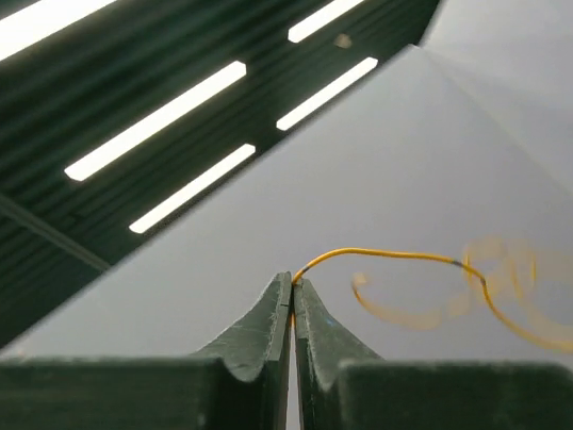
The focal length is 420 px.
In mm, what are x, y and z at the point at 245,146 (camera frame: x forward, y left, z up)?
(3133, 300, 506)

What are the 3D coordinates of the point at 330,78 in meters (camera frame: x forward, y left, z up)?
(3.262, -0.345, 1.053)

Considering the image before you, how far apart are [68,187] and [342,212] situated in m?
1.89

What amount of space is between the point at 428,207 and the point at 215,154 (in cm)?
231.8

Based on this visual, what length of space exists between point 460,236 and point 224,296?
0.45 m

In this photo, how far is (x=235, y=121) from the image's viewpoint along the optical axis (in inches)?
110.96

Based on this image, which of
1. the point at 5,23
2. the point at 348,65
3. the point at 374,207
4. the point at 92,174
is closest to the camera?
the point at 374,207

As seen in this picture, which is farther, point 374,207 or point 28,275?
point 28,275

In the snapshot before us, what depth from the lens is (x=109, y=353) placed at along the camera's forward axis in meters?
0.67

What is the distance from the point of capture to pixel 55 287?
107.38 inches

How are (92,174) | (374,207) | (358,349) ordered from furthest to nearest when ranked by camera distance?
1. (92,174)
2. (374,207)
3. (358,349)

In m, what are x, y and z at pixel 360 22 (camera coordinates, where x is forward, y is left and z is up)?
(2.976, -0.524, 1.351)

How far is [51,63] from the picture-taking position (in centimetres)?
162.7

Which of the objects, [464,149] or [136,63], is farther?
[136,63]

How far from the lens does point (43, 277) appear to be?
2.55 meters

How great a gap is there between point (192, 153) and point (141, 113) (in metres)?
0.59

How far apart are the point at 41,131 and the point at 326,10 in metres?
1.75

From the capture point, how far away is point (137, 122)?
7.181 ft

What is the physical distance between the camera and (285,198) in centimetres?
76.8

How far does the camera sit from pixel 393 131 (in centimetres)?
82.8

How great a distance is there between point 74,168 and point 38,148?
0.785 feet

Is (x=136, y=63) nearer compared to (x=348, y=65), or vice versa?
(x=136, y=63)

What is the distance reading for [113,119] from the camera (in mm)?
2068
